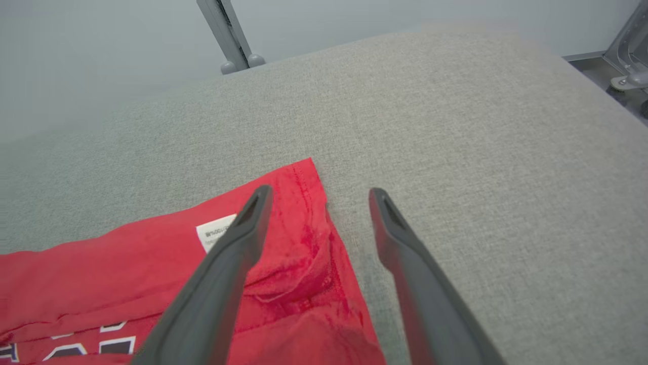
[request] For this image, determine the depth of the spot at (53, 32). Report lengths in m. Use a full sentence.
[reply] The spot at (53, 32) has a depth from the camera of 0.479m.
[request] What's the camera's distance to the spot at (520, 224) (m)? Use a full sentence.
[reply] The spot at (520, 224) appears at a camera distance of 0.155m.
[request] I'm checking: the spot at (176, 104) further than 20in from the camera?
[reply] no
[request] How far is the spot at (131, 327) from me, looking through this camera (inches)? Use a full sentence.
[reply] The range from the camera to the spot at (131, 327) is 6.1in.
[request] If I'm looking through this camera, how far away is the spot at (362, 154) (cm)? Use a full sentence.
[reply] The distance from the camera to the spot at (362, 154) is 20.4cm.
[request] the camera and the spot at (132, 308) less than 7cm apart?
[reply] no
